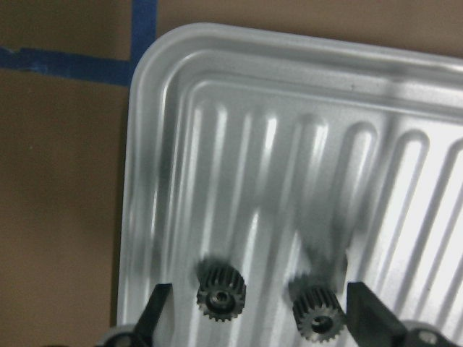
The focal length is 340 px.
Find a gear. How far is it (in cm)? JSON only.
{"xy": [221, 296], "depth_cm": 15.0}
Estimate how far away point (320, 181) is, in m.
0.14
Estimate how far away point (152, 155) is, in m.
0.14
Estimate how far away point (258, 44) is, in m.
0.12
